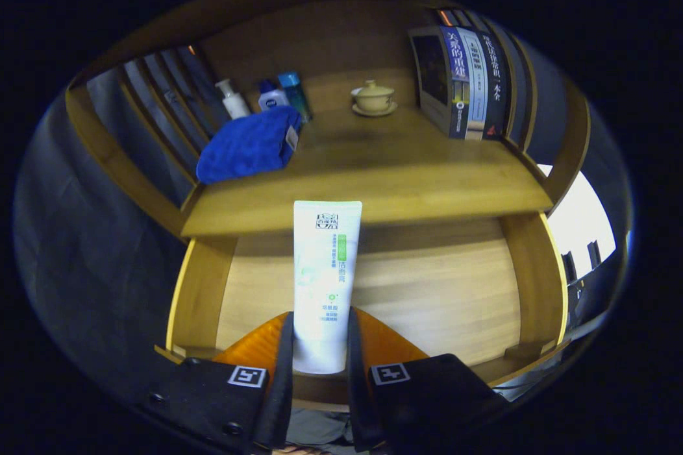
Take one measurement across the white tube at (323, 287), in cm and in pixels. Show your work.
Physical size ≈ 3.5 cm
Edges: (294, 287), (353, 288)
Size in pixels = √((353 − 294)² + (288 − 287)²) = 59 px
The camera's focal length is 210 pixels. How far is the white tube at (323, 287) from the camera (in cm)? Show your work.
Distance from the camera = focal length × physical size ÷ size in pixels = 210 × 3.5 ÷ 59 = 12.5 cm
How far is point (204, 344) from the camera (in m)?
0.255
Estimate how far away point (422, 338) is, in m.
0.229
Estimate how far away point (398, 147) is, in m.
0.295
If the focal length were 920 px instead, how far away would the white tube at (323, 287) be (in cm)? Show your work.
Distance from the camera = focal length × physical size ÷ size in pixels = 920 × 3.5 ÷ 59 = 54.6 cm
